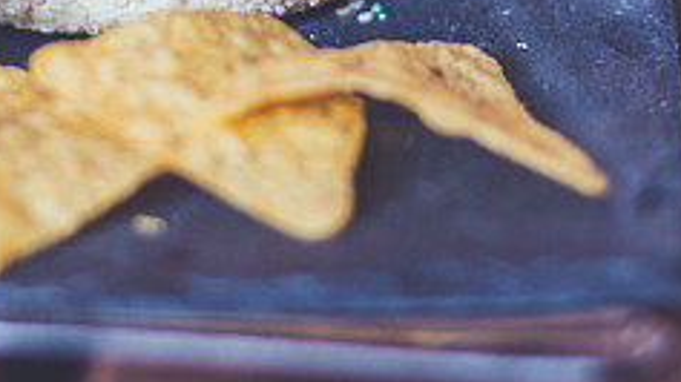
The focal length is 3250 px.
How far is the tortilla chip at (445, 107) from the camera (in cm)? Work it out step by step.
Endpoints: (213, 99), (606, 179)
True size: about 6.3 cm
Size in pixels = sqrt((606 - 213)^2 + (179 - 99)^2) = 401 px
Distance from the camera = focal length * true size / size in pixels = 3250 * 6.3 / 401 = 51.1 cm
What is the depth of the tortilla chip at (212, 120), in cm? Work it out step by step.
Endpoints: (45, 47), (347, 225)
True size: about 5.5 cm
Size in pixels = sqrt((347 - 45)^2 + (225 - 47)^2) = 351 px
Distance from the camera = focal length * true size / size in pixels = 3250 * 5.5 / 351 = 50.9 cm
